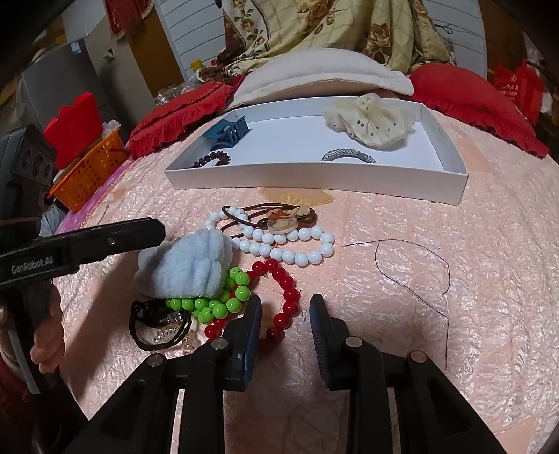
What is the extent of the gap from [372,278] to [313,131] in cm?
22.9

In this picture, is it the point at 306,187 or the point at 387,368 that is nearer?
the point at 387,368

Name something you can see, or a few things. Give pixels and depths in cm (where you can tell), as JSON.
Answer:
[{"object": "orange basket", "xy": [87, 168]}, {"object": "loose dark thread", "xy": [413, 292]}, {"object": "disc pendant", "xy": [283, 218], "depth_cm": 16.4}, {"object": "cream pillow", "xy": [325, 75], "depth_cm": 31.7}]

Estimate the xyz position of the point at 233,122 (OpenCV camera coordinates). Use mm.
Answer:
(-82, -216, 320)

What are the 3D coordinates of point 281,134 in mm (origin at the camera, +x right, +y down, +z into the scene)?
(0, -167, 285)

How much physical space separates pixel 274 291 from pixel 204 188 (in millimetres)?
170

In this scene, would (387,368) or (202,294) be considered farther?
(202,294)

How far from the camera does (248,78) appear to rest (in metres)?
0.388

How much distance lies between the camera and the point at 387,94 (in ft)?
1.037

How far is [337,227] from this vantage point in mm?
160

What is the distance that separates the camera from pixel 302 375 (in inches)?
4.07

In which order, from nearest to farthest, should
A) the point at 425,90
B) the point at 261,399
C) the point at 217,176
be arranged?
the point at 261,399
the point at 217,176
the point at 425,90

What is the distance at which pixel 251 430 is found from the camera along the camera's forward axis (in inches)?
3.43

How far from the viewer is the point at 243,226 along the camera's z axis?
0.588 feet

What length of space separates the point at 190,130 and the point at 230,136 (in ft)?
0.671

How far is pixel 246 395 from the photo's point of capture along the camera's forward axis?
101mm

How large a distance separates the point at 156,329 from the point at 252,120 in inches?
14.81

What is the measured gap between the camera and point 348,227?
0.158m
